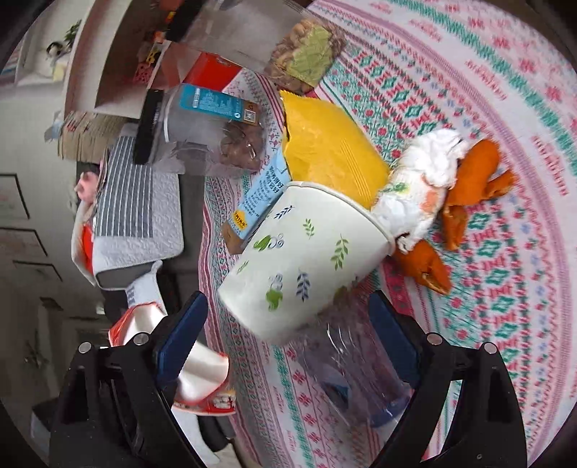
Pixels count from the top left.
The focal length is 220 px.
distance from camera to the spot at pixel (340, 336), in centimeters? Roughly 16.7 centimeters
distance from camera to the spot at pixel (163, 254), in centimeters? Roughly 63.0 centimeters
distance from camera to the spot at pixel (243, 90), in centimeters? Roughly 30.2 centimeters
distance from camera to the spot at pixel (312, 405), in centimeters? Roughly 18.1 centimeters
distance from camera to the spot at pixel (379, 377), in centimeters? Roughly 13.6 centimeters
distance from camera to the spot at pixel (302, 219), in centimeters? Roughly 10.8 centimeters
